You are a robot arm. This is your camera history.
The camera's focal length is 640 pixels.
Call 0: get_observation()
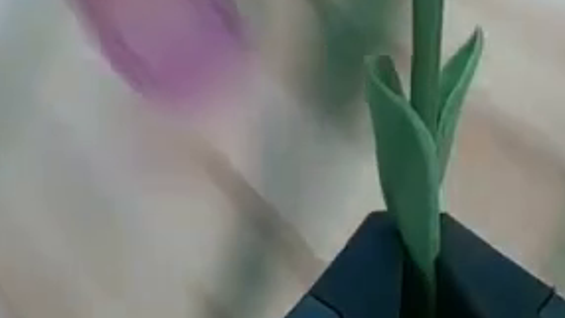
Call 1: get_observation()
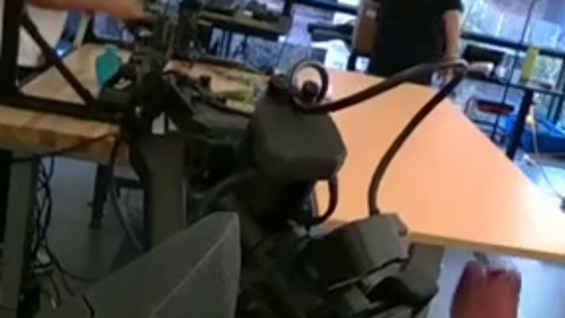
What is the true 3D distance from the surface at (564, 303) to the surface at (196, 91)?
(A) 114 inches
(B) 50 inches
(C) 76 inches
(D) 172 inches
(A) 114 inches
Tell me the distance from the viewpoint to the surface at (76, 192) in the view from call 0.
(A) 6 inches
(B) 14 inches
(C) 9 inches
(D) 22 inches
(B) 14 inches
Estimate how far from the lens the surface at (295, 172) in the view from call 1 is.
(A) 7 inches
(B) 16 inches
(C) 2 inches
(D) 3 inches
(B) 16 inches
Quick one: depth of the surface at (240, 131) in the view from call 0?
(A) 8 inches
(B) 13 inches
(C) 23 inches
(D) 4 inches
(B) 13 inches
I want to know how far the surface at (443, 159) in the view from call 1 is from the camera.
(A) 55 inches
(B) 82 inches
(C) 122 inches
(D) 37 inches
(B) 82 inches
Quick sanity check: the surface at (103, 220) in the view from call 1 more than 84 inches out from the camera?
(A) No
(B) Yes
(B) Yes
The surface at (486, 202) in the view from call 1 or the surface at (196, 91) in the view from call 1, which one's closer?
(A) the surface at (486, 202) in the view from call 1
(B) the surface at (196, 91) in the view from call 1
(B) the surface at (196, 91) in the view from call 1
